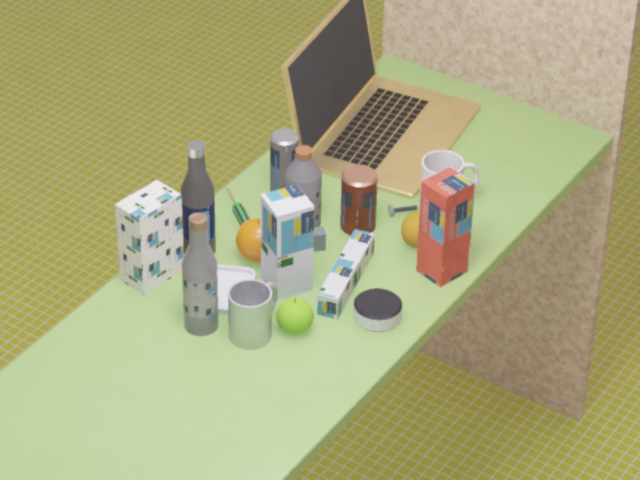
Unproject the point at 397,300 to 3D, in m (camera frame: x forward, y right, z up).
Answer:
(3.205, 0.134, -0.104)

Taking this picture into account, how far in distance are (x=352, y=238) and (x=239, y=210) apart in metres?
0.238

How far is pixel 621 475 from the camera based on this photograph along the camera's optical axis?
400.6 cm

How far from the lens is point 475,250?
11.074ft

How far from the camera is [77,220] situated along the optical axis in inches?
184.78

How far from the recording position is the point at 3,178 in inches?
190.20

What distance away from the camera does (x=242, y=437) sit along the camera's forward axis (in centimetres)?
298.1

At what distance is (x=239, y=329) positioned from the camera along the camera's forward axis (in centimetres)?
312.7

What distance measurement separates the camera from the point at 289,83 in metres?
3.473

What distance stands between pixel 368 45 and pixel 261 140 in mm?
1261

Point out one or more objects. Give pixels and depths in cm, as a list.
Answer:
- mug [251,313]: 310.0 cm
- box [445,226]: 320.6 cm

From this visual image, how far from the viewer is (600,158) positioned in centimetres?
365.2

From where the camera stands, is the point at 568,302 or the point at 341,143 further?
the point at 568,302

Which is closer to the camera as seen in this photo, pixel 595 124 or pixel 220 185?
pixel 595 124

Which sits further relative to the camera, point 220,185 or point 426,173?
point 220,185

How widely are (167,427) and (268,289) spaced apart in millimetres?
304

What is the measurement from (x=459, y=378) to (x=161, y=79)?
57.25 inches

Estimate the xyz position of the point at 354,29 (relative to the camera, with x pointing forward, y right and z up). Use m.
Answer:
(3.691, 0.069, 0.419)
